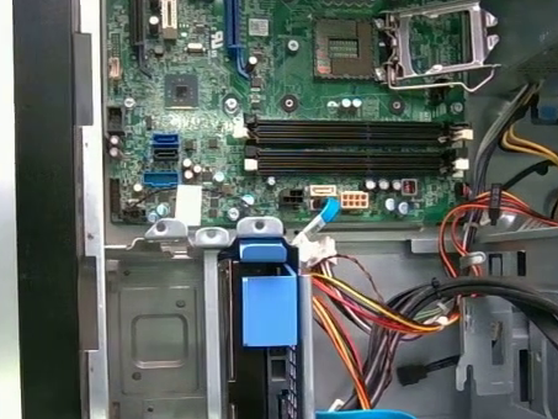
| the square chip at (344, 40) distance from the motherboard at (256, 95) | 0.07 metres |
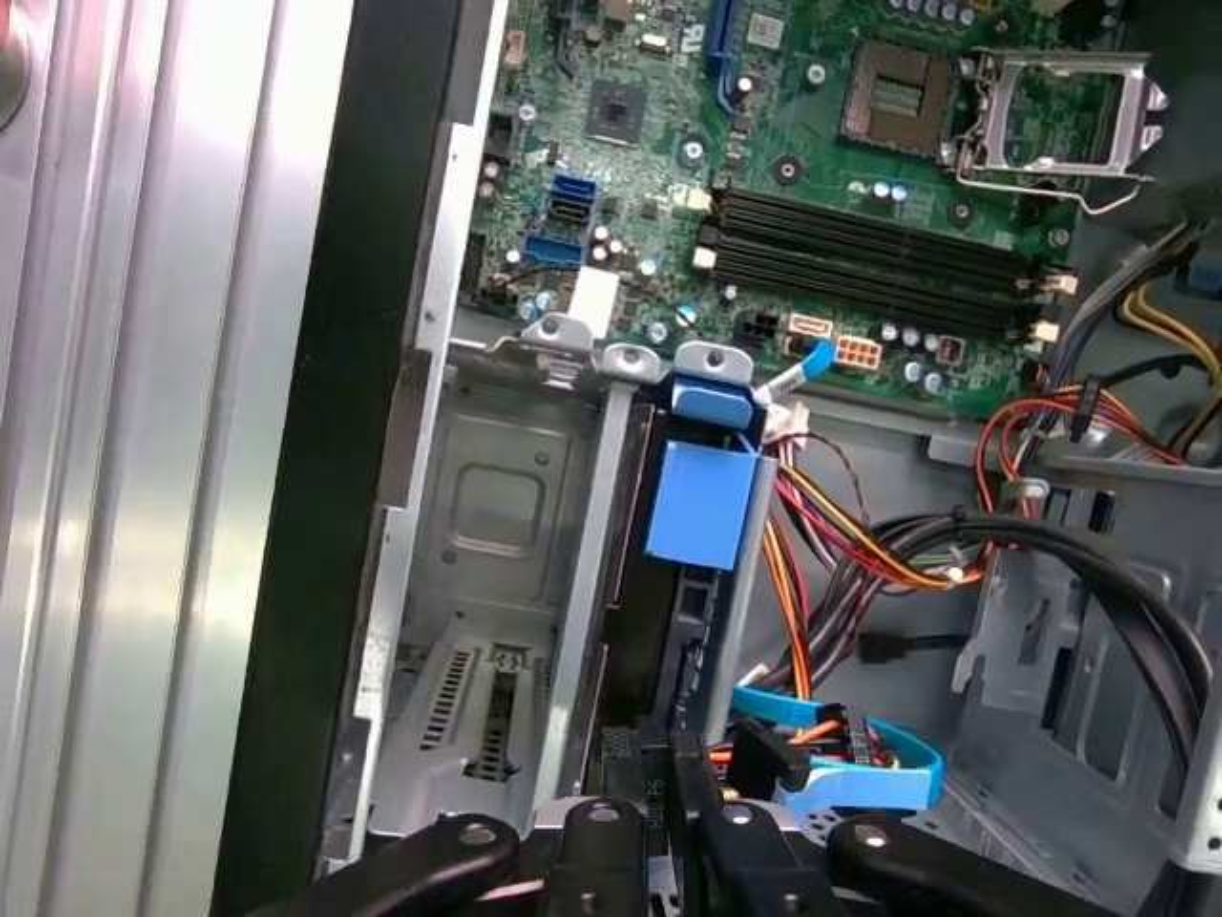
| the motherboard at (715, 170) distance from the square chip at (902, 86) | 0.08 metres |
